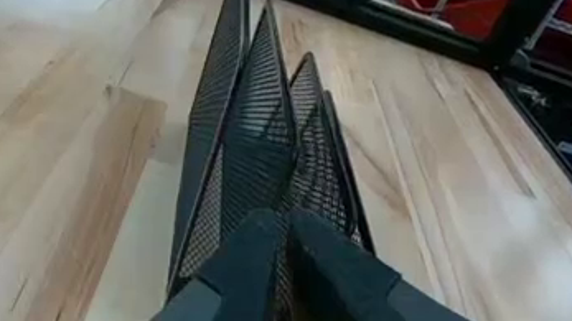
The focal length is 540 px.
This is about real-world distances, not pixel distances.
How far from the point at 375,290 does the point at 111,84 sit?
12.63 inches

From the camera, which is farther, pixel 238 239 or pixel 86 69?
pixel 86 69

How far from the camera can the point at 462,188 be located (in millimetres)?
478

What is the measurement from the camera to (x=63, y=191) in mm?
267

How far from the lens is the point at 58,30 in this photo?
0.388 meters

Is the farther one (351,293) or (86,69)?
(86,69)

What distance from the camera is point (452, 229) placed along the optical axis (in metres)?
0.417

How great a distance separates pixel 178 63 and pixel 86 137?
13.0 centimetres

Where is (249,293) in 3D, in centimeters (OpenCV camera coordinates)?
(-0.5, 1.7, 7.0)

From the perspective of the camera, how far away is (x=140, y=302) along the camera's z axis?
0.771 ft

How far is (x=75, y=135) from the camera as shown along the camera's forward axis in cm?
30.3

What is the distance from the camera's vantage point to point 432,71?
2.300 ft

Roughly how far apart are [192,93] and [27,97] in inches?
4.58

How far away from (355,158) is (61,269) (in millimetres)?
274

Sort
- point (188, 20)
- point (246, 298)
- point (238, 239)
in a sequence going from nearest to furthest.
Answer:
point (246, 298)
point (238, 239)
point (188, 20)

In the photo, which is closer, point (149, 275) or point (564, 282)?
point (149, 275)

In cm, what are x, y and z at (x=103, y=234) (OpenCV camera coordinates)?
(-9.0, 3.6, 25.7)

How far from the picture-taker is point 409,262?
36.3cm

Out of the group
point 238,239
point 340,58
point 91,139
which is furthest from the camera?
point 340,58

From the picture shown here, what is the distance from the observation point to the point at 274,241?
0.090 meters

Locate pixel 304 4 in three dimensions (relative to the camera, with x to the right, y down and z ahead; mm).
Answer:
(24, -217, 738)

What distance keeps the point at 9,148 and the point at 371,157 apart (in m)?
0.289
